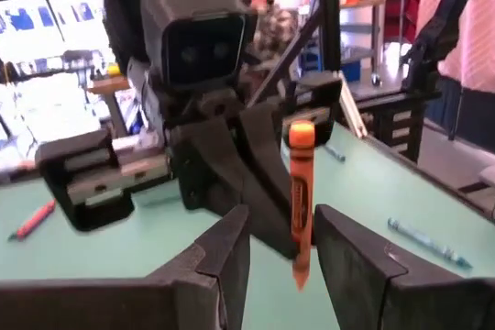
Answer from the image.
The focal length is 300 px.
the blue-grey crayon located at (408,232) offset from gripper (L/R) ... Right: 6.3 inches
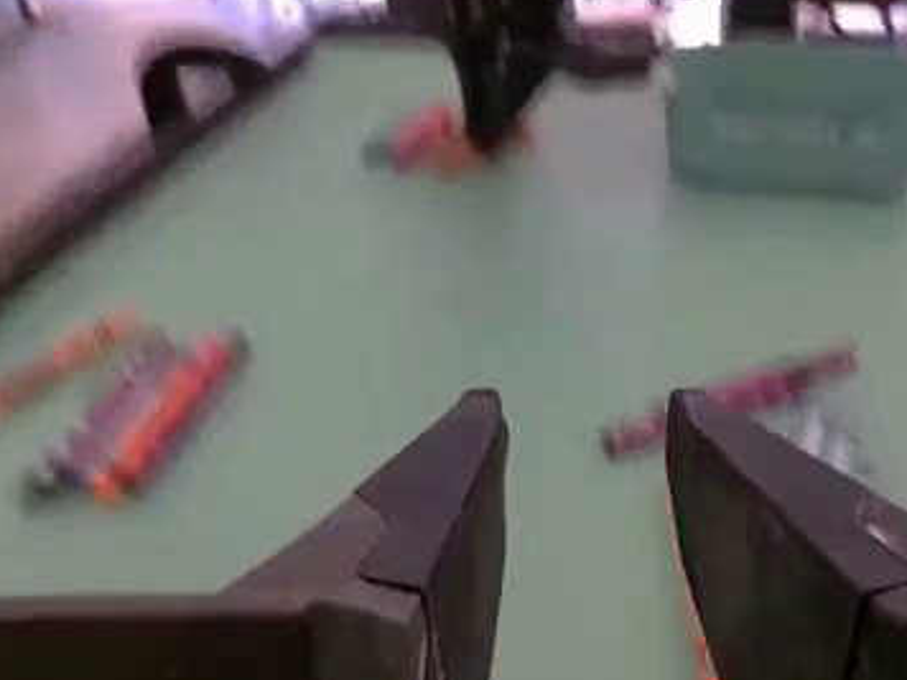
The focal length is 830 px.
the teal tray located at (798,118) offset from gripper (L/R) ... Right: 6.3 inches
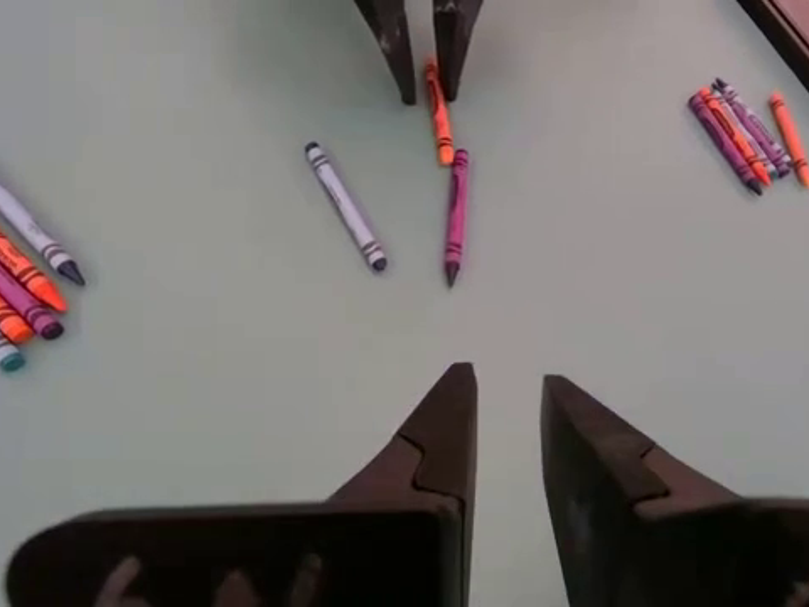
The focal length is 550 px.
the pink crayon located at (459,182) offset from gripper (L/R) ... Left: 0.5 inches
